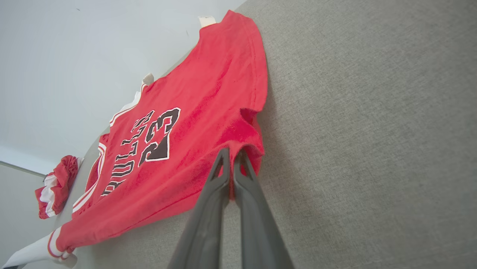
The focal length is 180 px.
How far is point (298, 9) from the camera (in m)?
0.221
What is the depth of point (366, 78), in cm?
13.8
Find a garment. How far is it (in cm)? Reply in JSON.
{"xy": [52, 194], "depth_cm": 46.4}
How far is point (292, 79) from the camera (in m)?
0.177
